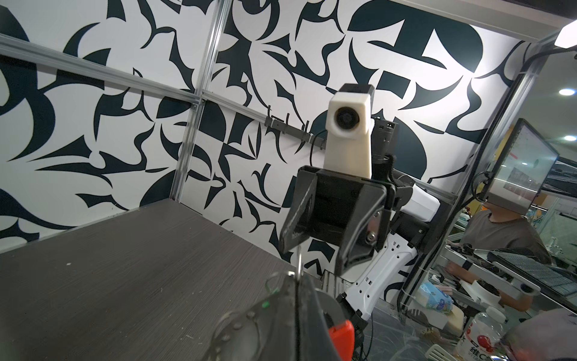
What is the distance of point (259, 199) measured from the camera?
849 mm

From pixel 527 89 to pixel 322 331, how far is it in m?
0.89

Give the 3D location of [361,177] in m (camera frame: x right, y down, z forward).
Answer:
(0.067, 0.005, 0.208)

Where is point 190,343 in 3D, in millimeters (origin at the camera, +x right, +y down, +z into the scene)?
(-221, 333, 421)

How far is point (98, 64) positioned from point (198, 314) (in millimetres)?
608

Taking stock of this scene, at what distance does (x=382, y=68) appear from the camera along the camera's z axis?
2.255ft

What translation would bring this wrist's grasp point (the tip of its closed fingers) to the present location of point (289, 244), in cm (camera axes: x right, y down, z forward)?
(-0.4, 0.0, 5.9)

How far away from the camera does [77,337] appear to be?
36.3 centimetres

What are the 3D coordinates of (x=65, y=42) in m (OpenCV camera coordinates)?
(-0.501, -0.262, 0.436)

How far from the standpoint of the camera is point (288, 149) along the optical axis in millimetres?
793

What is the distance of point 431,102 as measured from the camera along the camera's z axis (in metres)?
0.67

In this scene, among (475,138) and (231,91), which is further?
(231,91)

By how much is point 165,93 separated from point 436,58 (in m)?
0.90

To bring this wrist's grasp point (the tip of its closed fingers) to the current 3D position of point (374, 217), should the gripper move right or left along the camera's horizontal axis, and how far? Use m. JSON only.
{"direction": "right", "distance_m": 0.072}

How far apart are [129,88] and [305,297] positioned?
0.77 metres

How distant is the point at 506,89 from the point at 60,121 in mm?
1224

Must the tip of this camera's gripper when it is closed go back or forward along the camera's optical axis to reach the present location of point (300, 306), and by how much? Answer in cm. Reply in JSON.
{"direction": "back", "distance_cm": 2.2}

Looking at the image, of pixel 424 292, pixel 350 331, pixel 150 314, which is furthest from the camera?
pixel 424 292

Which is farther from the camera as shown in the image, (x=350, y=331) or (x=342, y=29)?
(x=342, y=29)

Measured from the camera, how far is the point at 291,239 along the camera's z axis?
15.9 centimetres

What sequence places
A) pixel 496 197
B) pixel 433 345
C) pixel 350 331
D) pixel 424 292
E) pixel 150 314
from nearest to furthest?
pixel 350 331
pixel 150 314
pixel 496 197
pixel 433 345
pixel 424 292

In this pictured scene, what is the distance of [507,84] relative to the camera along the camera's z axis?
24.18 inches

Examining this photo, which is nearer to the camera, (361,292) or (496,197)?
(361,292)

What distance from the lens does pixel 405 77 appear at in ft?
2.21

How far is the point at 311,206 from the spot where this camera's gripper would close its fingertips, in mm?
114

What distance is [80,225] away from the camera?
22.86 inches

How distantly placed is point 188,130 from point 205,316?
66.4 cm
